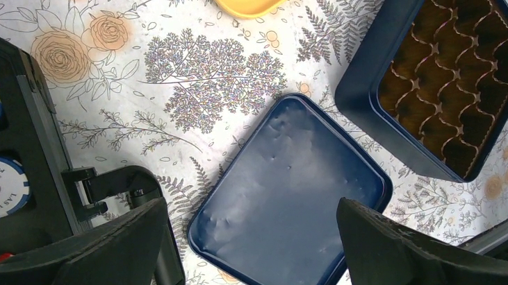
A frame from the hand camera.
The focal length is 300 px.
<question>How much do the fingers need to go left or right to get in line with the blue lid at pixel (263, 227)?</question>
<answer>0.3 in to the right</answer>
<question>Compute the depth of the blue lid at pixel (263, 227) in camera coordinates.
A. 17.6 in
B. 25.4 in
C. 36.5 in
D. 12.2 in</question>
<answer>D</answer>
